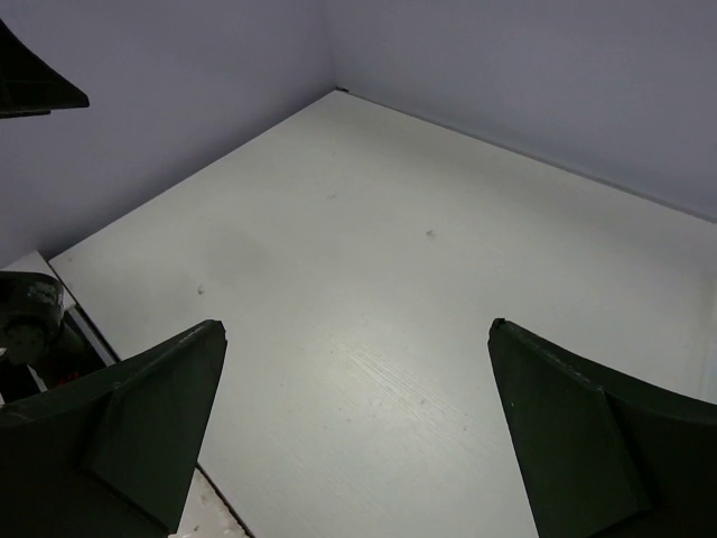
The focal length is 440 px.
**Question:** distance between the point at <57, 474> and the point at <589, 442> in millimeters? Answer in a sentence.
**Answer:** The distance of the point at <57, 474> from the point at <589, 442> is about 92 mm.

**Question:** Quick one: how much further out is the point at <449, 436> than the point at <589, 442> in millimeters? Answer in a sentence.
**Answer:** The extra depth of the point at <449, 436> over the point at <589, 442> is 381 mm.

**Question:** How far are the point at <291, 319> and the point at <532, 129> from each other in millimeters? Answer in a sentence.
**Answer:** The estimated distance from the point at <532, 129> to the point at <291, 319> is 543 mm.

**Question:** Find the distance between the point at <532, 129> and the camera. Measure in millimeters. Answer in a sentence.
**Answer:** The scene depth at the point at <532, 129> is 781 mm.

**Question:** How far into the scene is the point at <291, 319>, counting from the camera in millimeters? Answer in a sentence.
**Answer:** The picture puts the point at <291, 319> at a depth of 595 mm.

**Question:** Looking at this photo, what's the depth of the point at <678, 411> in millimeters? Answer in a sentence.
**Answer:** Measured from the camera, the point at <678, 411> is 69 mm away.

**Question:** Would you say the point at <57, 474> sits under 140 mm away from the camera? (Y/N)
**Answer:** Y

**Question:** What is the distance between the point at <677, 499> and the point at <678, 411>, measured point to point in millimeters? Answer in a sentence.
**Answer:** The distance of the point at <677, 499> from the point at <678, 411> is about 14 mm.

